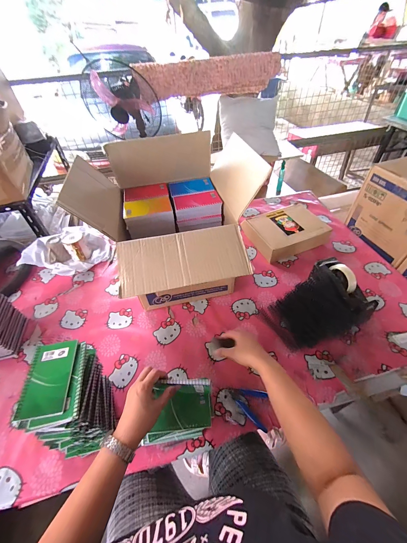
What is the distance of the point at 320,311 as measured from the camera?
668mm

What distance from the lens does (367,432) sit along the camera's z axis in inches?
41.34

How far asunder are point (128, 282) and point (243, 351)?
30.4 centimetres

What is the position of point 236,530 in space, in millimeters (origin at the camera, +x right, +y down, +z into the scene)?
(36, 283, 247)

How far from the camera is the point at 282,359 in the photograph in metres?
0.624

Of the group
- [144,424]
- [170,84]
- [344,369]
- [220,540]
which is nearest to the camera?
[220,540]

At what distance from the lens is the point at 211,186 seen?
709 millimetres

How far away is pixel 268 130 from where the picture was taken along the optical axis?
1612 millimetres

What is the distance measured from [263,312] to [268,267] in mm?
196

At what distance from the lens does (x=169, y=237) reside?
1.786 ft

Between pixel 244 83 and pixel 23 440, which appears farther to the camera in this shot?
pixel 244 83

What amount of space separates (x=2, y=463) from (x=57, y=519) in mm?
314

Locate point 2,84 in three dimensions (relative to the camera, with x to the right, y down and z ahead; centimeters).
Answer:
(-104.3, -97.4, 118.1)

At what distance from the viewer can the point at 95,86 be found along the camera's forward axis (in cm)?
119.2

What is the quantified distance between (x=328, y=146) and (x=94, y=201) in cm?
224.3

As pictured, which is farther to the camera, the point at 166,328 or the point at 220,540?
the point at 166,328

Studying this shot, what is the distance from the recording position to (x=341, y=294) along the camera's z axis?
65.9 centimetres

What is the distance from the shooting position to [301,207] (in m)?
0.938

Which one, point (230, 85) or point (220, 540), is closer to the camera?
point (220, 540)

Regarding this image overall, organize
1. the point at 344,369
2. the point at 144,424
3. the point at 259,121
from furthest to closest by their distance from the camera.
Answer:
the point at 259,121, the point at 344,369, the point at 144,424

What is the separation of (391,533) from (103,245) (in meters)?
1.020

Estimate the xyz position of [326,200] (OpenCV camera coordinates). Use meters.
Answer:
(0.635, -0.365, 1.171)

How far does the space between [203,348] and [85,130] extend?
5.623 ft
